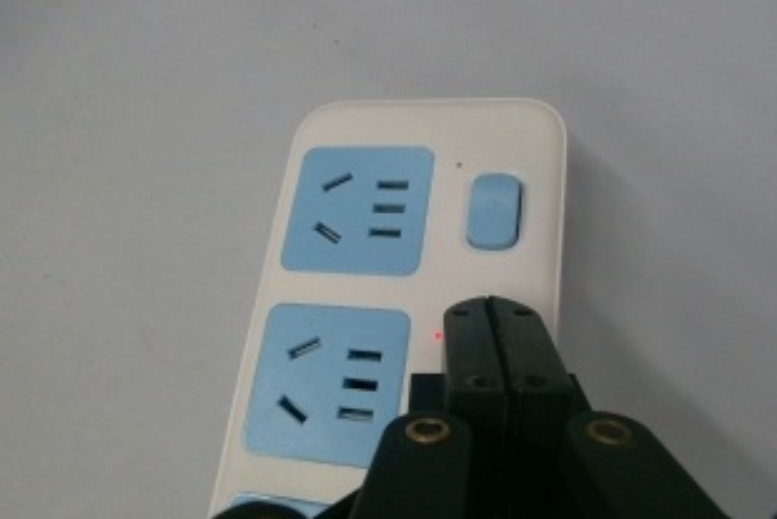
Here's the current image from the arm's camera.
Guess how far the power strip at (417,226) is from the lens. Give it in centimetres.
It's about 12.5 centimetres away.

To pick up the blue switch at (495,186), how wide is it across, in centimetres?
1.1 centimetres wide.

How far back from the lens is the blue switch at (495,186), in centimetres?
It's roughly 12.4 centimetres from the lens.

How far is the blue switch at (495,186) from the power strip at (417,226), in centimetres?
Straight line: 2.0 centimetres.

